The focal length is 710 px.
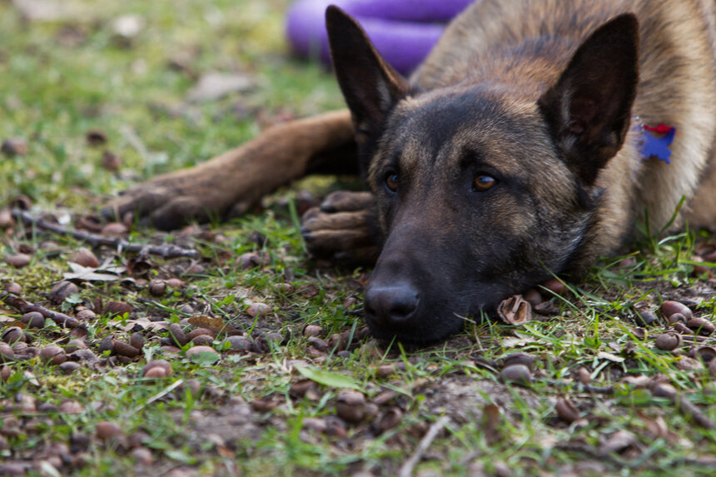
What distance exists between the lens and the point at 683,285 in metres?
3.33

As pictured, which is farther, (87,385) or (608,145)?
(608,145)

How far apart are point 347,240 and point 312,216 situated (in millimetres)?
375

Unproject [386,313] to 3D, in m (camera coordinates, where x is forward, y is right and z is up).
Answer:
(2.65, 0.11, -0.28)

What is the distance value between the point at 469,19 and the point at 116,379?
3187 millimetres

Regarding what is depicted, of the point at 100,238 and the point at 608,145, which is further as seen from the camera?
the point at 100,238

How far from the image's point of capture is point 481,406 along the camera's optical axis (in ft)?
7.59

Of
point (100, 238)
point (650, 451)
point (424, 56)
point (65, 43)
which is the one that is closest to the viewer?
point (650, 451)

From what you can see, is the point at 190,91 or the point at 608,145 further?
the point at 190,91

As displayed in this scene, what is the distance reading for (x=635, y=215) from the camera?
3662mm

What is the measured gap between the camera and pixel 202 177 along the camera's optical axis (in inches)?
169

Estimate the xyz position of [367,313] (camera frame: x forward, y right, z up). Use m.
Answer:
(2.72, 0.04, -0.29)

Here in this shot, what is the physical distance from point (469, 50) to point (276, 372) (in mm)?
2439

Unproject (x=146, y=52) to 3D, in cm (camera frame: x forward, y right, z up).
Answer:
(731, -217, 192)

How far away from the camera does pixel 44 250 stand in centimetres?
374

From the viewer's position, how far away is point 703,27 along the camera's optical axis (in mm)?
3938

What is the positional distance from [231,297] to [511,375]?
1.37 meters

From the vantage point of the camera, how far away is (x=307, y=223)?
3.80 m

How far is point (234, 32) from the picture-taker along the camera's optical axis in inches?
319

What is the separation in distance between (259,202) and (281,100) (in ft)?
7.01

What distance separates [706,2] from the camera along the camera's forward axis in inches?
161

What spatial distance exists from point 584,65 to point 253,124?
3.39 metres

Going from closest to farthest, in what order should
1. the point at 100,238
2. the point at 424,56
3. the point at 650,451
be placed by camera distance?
1. the point at 650,451
2. the point at 100,238
3. the point at 424,56
